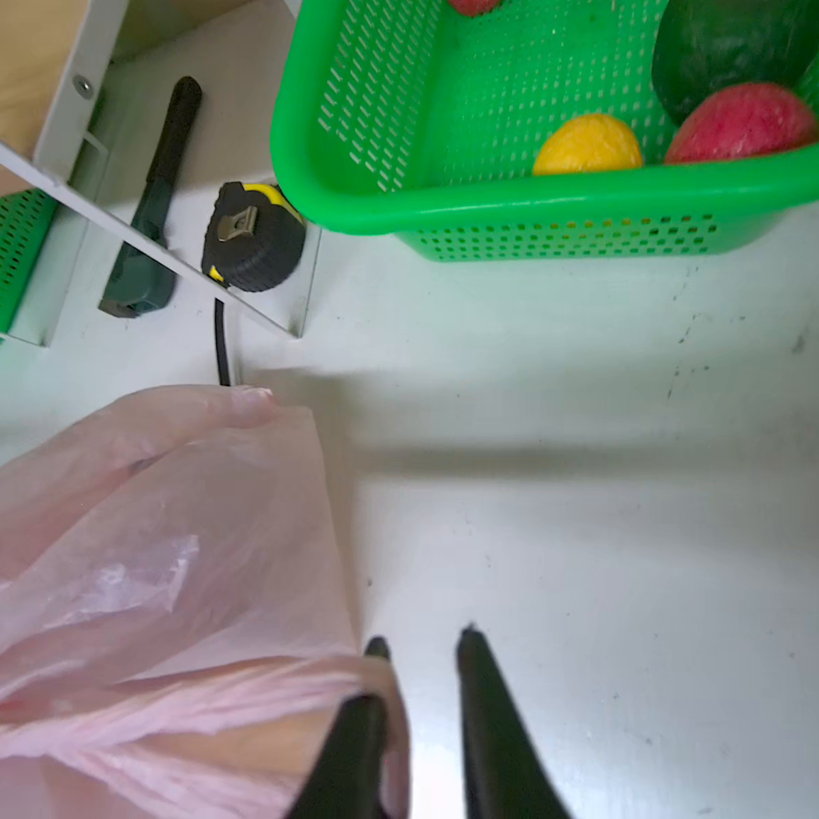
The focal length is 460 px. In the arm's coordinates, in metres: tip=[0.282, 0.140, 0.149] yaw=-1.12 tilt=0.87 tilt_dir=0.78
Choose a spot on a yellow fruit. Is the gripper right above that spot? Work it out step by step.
Yellow fruit: at (595, 143)
Where the gripper would land: (527, 610)
Error right in the image ~ 0.054 m
Error up in the image ~ 0.182 m
Image right, in the arm's axes = (cos(yaw), sin(yaw)) = (cos(-1.12), sin(-1.12)) = (0.436, -0.900)
Image up, in the arm's axes = (-sin(yaw), cos(yaw)) = (0.900, 0.436)
Move = error right * image right + error up * image up = 0.054 * (0.436, -0.900) + 0.182 * (0.900, 0.436) = (0.187, 0.031) m
New position = tip + move = (0.282, 0.140) + (0.187, 0.031) = (0.469, 0.171) m
Length of the move = sqrt(0.187**2 + 0.031**2) = 0.190 m
Lined up (within 0.02 m)? 0.190 >= 0.02, so no
